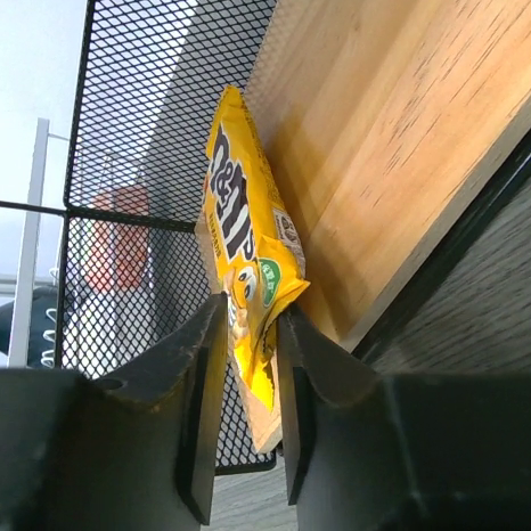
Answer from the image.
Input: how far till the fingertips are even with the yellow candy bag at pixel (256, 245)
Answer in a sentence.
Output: The axial distance from the jaws to the yellow candy bag at pixel (256, 245) is 0.8in.
